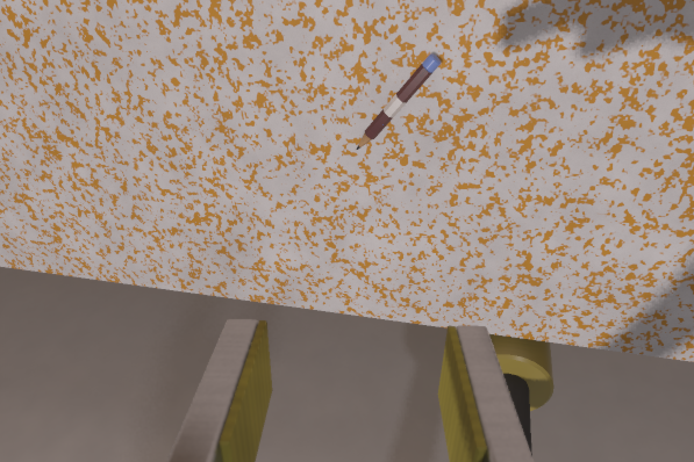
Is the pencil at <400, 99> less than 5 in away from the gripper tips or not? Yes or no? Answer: No
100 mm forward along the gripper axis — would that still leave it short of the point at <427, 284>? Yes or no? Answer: Yes
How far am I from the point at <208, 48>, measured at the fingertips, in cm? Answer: Roughly 35.9 cm
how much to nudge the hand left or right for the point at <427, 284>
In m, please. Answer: Right: 0.061 m
